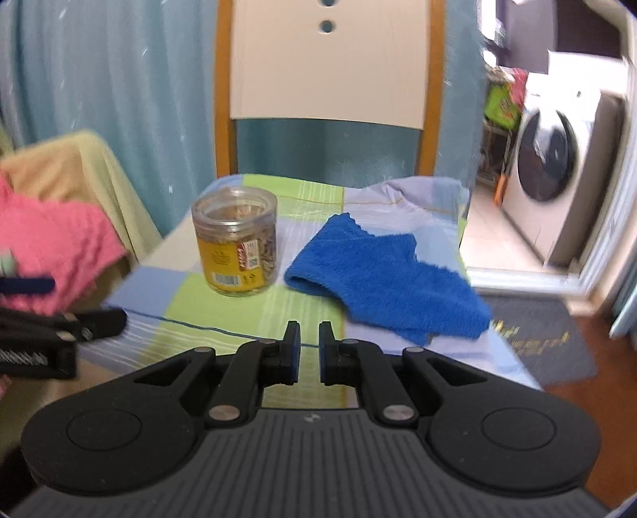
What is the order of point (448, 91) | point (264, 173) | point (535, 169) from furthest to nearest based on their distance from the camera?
point (535, 169), point (264, 173), point (448, 91)

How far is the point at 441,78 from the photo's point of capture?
35.6cm

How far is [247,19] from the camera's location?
35.8 cm

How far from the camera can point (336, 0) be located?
329 millimetres

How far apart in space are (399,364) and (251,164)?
1.973 ft

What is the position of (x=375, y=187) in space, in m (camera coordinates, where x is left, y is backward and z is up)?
(-0.109, -0.481, 0.115)

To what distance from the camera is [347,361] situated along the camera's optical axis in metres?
0.093

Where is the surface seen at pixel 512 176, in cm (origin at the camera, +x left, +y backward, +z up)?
(-111.1, -131.8, 44.0)

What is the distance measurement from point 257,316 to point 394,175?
40.4 centimetres

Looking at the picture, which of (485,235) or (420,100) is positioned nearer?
(420,100)

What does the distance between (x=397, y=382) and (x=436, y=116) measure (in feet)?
1.431

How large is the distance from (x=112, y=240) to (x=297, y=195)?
0.376 meters

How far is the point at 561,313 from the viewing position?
2.521ft

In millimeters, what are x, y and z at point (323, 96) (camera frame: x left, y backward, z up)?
(-21, -410, 245)

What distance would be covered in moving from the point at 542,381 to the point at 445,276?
65.3 centimetres

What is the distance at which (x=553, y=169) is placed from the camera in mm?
925

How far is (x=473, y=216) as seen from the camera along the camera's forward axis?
138.8 cm

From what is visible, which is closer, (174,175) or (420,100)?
(420,100)

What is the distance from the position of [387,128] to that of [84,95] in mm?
765

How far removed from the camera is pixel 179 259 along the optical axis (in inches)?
13.14

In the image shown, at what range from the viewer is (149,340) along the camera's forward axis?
22.9 centimetres

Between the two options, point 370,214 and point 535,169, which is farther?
point 535,169

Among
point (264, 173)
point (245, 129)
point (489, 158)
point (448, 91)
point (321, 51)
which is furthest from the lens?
point (489, 158)
